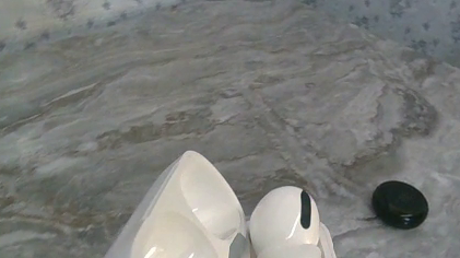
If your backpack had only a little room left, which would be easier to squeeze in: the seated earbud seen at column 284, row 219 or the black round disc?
the seated earbud

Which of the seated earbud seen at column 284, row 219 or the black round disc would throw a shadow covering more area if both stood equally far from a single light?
the black round disc

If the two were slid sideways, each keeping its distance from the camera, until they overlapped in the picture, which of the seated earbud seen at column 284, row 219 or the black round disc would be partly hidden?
the black round disc

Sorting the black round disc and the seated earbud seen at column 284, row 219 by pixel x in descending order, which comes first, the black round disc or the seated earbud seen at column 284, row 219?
the black round disc

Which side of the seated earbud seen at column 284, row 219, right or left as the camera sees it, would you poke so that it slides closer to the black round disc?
left

